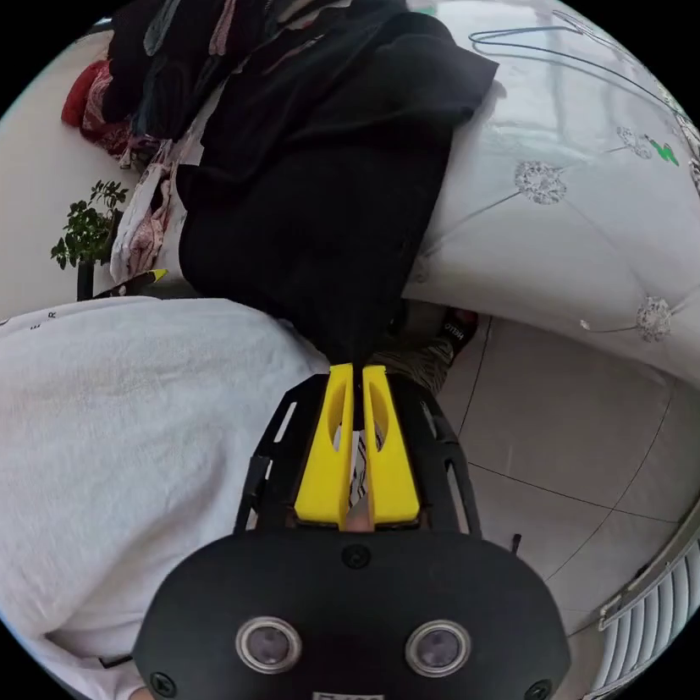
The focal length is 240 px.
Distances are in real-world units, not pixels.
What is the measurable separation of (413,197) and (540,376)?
3.029 ft

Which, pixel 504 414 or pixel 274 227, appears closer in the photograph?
pixel 274 227

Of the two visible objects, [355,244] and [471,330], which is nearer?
[355,244]

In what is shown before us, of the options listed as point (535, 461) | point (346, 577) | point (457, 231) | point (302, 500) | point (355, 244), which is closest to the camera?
point (346, 577)

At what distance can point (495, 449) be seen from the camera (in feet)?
2.727

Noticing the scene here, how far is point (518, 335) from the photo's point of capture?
0.788 meters

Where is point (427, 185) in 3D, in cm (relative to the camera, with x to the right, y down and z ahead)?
(5.9, -12.6, 15.3)

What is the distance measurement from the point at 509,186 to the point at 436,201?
56mm

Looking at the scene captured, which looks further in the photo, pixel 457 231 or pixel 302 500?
pixel 457 231

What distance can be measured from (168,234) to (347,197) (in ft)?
2.170

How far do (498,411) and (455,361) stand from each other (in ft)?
0.889

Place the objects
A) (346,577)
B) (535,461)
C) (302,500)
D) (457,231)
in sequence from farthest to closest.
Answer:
(535,461), (457,231), (302,500), (346,577)

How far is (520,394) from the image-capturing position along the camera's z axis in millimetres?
786

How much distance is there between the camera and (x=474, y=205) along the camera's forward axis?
0.140 m

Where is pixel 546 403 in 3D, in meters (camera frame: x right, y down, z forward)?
(0.771, 0.189, 0.727)

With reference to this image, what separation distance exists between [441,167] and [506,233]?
0.070m

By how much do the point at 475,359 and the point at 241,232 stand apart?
35.36 inches

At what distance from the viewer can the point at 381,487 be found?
61 millimetres

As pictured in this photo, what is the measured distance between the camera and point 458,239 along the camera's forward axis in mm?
155

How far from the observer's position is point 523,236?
0.125 m

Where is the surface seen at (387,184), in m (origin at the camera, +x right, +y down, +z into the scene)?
(0.031, -0.137, 0.170)

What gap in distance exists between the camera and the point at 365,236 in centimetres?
19.3

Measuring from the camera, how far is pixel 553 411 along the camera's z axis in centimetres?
70.8
